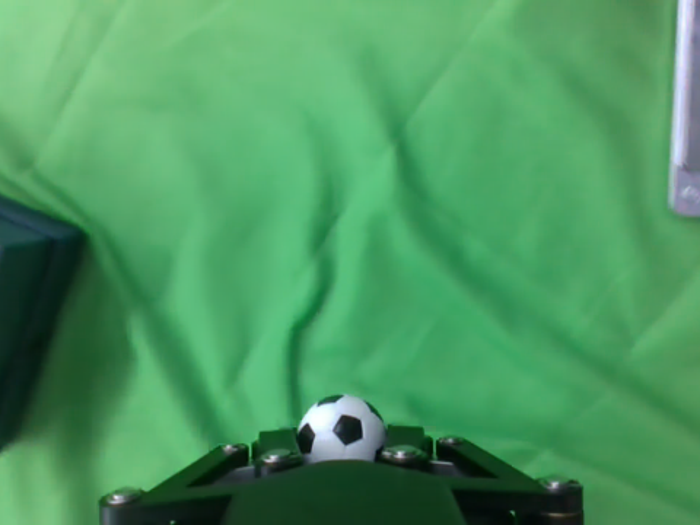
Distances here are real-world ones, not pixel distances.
What's the length of the vector from pixel [279, 113] to pixel [608, 426]? Roughly is fine.
26 centimetres.
Work out how far pixel [269, 365] is from the camera's viewpoint. Roughly is fine.
41 centimetres.
Tell me the distance from the camera to pixel [279, 113]. Roughly is fine.
39 centimetres.
How far from pixel [234, 190] is pixel [358, 203]? Roughly is fine.
8 centimetres.
How far is pixel [358, 203] from where the picture was taken? Roughly is fine.
39 centimetres.
What is the distance between the camera and pixel [219, 44]? Roughly is fine.
39 centimetres.
Depth of pixel [301, 286] from the viewer? Roughly is fine.
40 centimetres.
